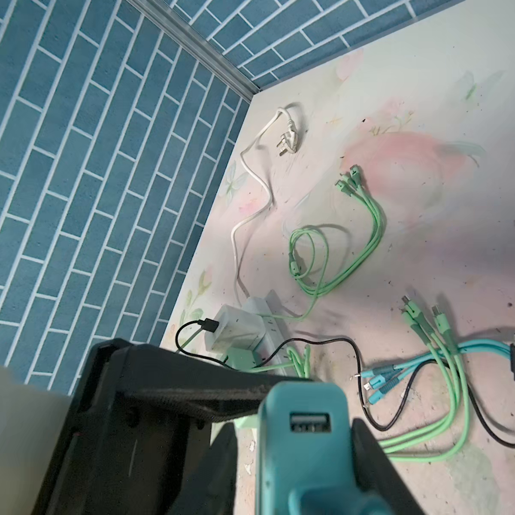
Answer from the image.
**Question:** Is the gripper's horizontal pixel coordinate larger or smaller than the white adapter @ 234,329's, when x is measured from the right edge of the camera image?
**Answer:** smaller

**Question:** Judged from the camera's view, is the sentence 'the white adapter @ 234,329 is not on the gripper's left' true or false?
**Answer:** false

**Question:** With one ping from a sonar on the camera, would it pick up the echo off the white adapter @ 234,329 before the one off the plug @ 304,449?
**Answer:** no

